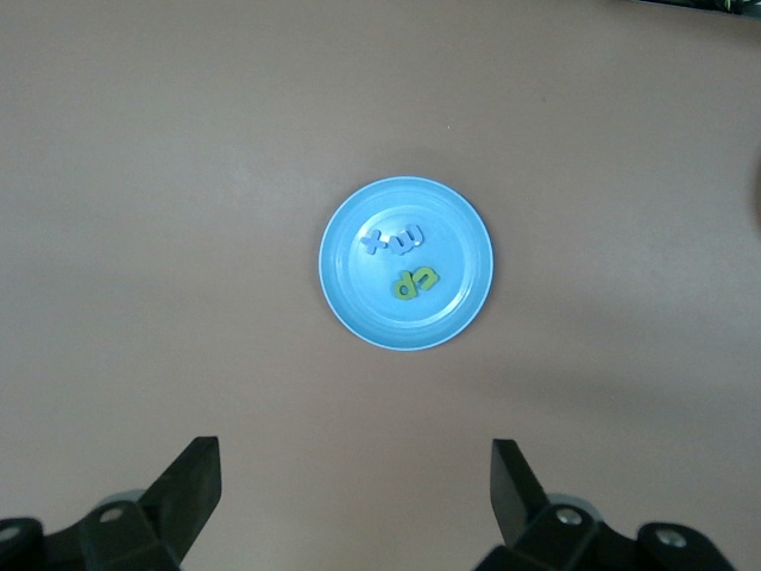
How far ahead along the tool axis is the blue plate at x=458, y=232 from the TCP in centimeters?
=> 38.0 cm
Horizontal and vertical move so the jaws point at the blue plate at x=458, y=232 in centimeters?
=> right: 9.5 cm / up: 9.6 cm
